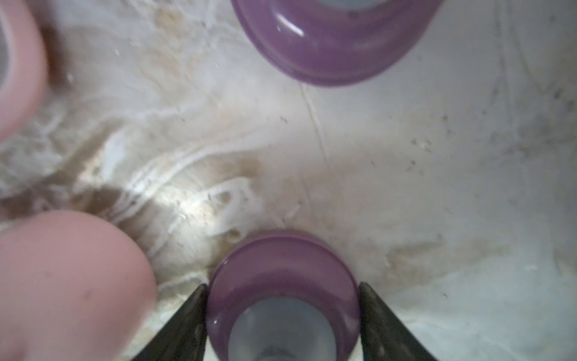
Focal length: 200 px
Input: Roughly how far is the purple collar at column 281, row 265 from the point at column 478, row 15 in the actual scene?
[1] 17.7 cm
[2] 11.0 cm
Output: [2]
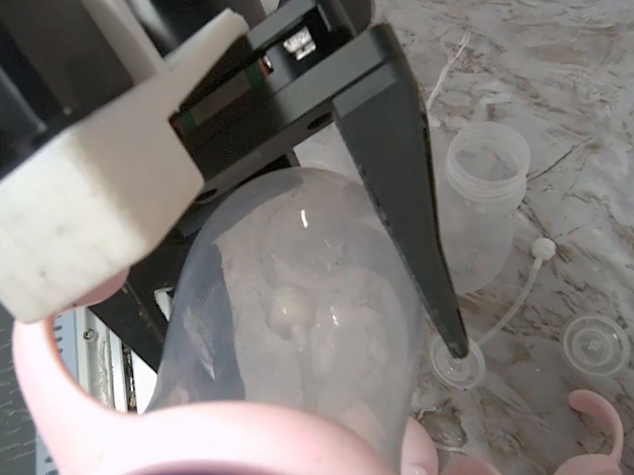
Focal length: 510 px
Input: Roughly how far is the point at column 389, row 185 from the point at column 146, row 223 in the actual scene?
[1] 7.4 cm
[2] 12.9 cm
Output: [1]
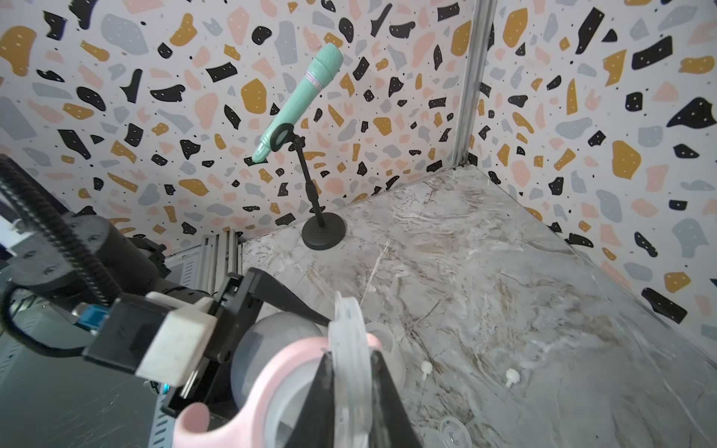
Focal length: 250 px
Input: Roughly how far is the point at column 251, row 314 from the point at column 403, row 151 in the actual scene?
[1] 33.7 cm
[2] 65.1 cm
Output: [2]
